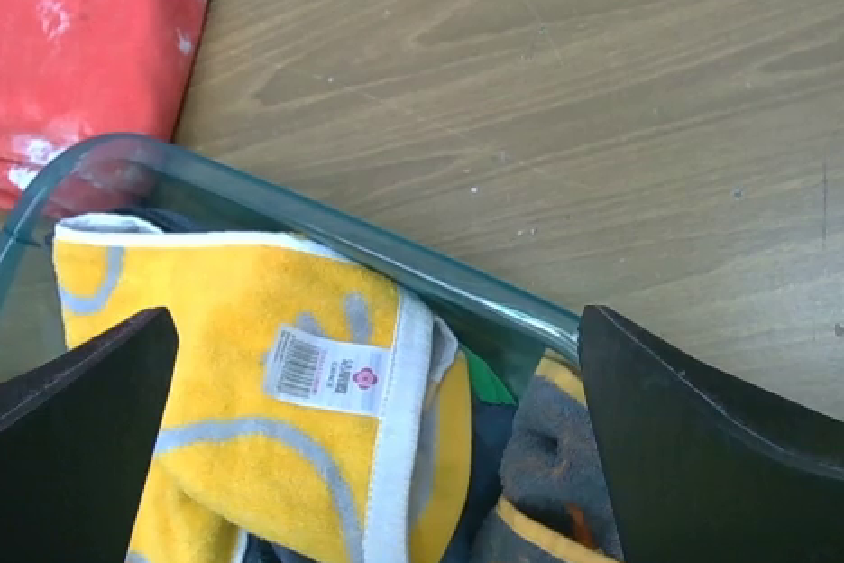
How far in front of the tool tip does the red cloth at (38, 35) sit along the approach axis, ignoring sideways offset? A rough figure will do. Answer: 34 centimeters
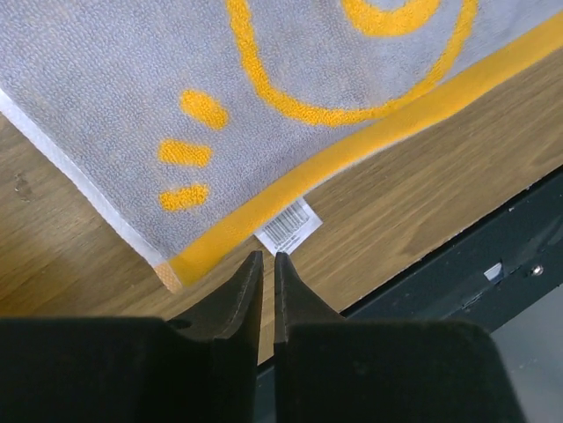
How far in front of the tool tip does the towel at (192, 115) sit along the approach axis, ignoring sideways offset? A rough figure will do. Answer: 4 centimeters
